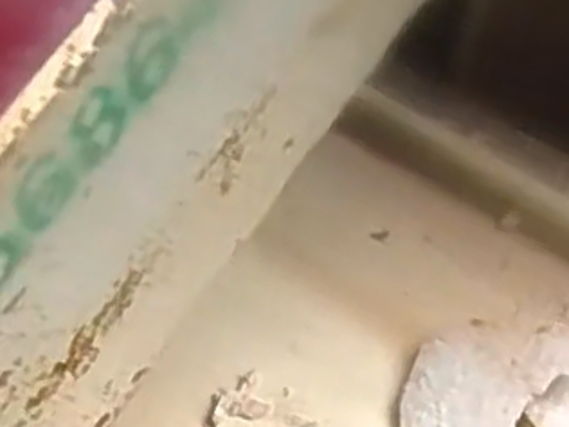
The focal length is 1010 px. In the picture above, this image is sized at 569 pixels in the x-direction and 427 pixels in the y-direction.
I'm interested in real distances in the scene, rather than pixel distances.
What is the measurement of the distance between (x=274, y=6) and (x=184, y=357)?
0.253 metres

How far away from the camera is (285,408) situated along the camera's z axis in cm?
52.4

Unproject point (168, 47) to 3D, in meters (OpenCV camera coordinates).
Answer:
(-0.030, -0.043, 0.267)

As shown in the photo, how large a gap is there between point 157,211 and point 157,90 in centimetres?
6.2

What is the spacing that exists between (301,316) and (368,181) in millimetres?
86

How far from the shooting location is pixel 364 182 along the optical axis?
0.565 m

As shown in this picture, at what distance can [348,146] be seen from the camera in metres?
0.566

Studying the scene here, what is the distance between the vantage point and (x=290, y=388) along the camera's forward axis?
1.729 ft

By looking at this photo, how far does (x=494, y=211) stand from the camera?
0.558 m

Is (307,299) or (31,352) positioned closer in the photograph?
(31,352)

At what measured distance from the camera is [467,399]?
1.638ft

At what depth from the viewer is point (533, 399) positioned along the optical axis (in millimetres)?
491

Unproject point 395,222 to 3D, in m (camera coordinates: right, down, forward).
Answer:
(0.061, 0.005, 0.561)

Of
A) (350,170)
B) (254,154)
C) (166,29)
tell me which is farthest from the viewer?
(350,170)

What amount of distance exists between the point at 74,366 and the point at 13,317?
0.065 meters

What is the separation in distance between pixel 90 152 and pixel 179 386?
0.926 ft

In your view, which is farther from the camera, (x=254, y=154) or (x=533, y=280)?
(x=533, y=280)

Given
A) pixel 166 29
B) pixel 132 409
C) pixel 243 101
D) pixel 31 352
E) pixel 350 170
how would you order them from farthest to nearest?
pixel 350 170 → pixel 132 409 → pixel 243 101 → pixel 31 352 → pixel 166 29

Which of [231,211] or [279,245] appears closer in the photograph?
[231,211]

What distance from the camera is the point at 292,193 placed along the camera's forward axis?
1.832 ft

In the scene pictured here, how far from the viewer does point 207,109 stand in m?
0.318

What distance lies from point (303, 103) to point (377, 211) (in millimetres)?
172

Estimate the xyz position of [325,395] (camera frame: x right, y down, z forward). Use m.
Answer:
(0.021, 0.096, 0.528)
